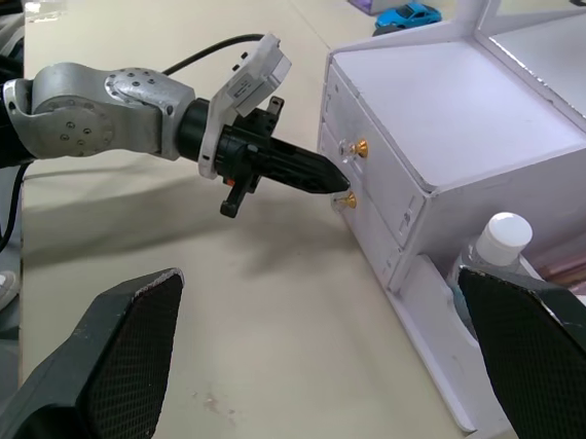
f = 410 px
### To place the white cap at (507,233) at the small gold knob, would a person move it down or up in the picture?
up

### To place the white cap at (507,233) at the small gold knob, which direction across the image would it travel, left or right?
left

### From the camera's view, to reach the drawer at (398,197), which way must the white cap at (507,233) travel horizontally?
left

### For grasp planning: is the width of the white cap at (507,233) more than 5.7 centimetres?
no

